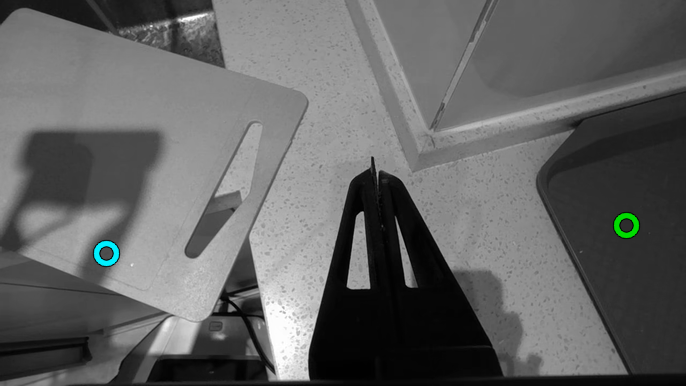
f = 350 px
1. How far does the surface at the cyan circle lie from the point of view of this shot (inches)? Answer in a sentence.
The camera is separated from the surface at the cyan circle by 11.9 inches.
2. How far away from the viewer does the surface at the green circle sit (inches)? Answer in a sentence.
The depth of the surface at the green circle is 13.8 inches.
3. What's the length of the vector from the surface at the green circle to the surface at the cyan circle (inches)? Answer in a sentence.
The real-world distance between the surface at the green circle and the surface at the cyan circle is approximately 20.0 inches.
